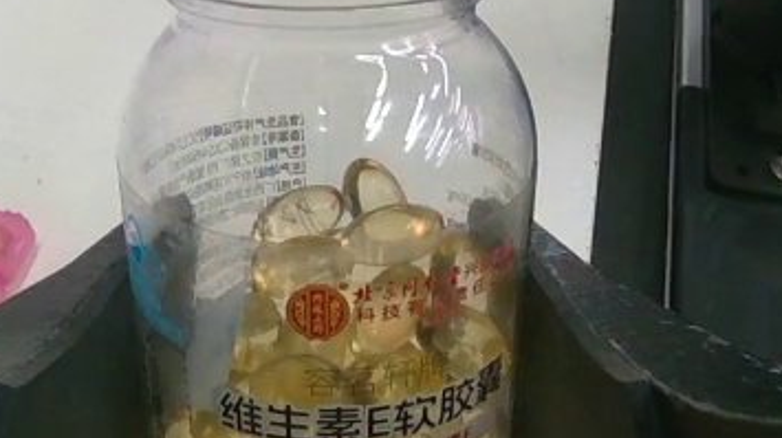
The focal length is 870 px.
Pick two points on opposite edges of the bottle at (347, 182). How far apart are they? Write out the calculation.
Actual span ≈ 4.9 cm
Endpoints: (120, 170), (529, 192)
Span in the image = √((529 − 120)² + (192 − 170)²) = 410 px
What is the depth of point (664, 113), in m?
0.439
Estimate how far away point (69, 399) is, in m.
0.086
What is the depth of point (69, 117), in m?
0.433
